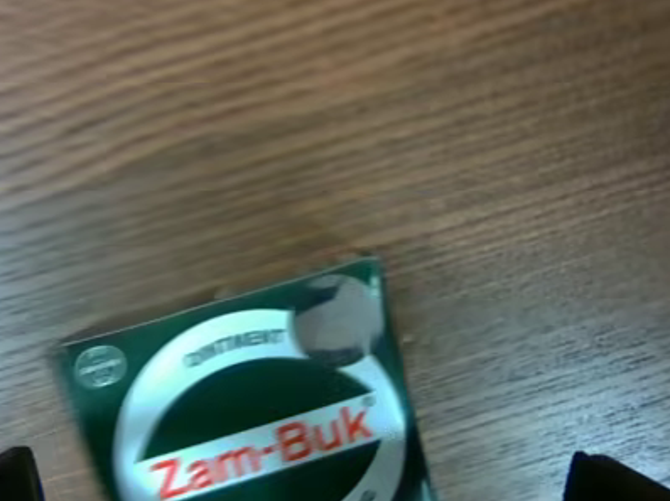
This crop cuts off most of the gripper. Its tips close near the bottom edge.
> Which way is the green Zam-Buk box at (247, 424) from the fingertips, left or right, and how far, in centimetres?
1.4 centimetres left
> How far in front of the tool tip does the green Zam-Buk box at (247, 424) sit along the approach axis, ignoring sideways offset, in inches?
approx. 0.6 inches
